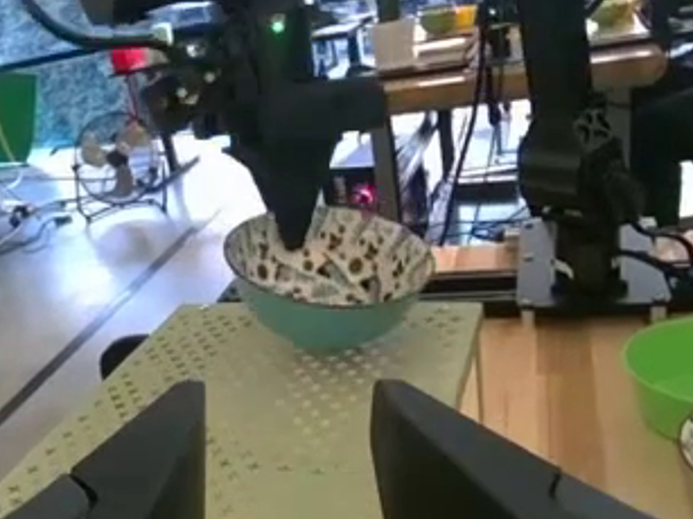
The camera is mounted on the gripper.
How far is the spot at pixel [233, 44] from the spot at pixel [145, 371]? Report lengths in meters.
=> 0.21
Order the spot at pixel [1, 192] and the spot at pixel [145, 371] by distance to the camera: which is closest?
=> spot at pixel [145, 371]
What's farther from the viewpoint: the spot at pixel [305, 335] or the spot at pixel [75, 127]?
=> spot at pixel [75, 127]
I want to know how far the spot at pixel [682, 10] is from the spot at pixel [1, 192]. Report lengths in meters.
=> 3.92
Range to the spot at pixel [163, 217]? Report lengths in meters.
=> 4.13
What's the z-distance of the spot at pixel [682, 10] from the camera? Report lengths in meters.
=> 2.12
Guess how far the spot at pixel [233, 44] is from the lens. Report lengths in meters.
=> 0.42
